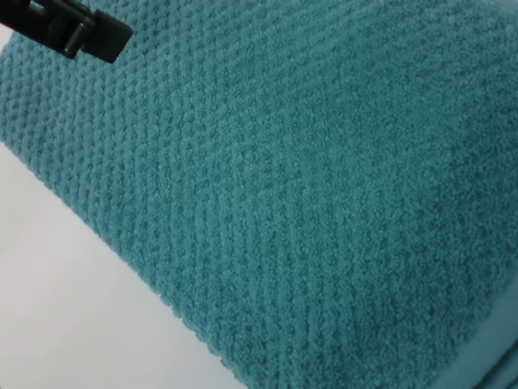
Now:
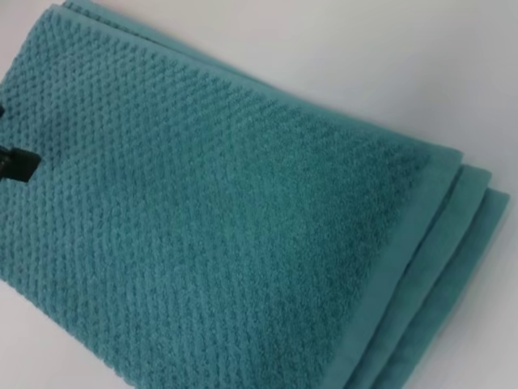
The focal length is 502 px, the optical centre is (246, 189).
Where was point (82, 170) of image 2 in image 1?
[150, 62]
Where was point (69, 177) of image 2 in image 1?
[134, 70]
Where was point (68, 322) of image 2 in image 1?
[121, 245]
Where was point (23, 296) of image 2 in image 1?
[71, 208]
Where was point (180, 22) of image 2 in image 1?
out of view
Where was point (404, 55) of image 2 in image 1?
out of view
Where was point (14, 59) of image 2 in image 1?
out of view
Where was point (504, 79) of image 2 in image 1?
out of view
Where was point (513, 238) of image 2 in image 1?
out of view
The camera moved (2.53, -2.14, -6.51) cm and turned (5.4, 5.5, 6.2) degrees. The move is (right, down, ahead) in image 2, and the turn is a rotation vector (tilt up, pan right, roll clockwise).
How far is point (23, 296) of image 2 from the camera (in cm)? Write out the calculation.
In image 1: (71, 208)
Lens distortion: small
Corrected for the turn = (71, 208) rotated by (-5.4, -5.5, -6.2) degrees = (19, 280)
Parallax in y = 280 - 296 = -16 px
Pixels from centre = 280 - 189 = 91 px
Depth = (focal length * move down - pixels from centre * move ahead) / parallax = (502 * (-2.14) - 91 * (-6.51)) / (-16) = (-1074.28 - (-592.41)) / (-16) = -481.87 / (-16) = 30.1 cm
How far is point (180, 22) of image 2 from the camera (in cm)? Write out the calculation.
In image 1: out of view, so can't triangulate
Estimated depth: about 30.0 cm
